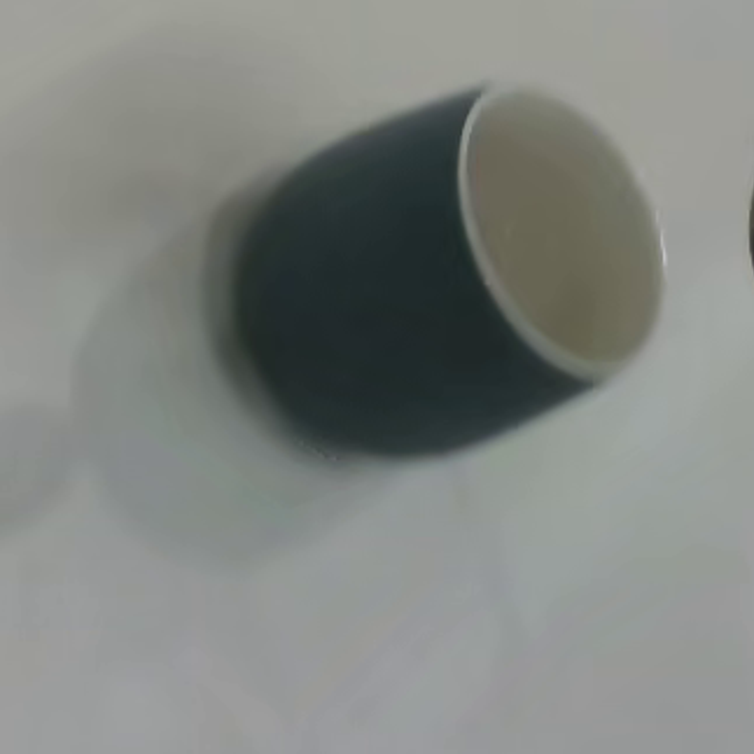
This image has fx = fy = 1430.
What's the cup at (451, 274)'s width?
[1] 0.056 m
[2] 0.115 m
[2] 0.115 m
Can you tell how far the cup at (451, 274) is from the camera?
[1] 0.121 m
[2] 0.335 m
[3] 0.170 m
[4] 0.239 m
[2] 0.335 m
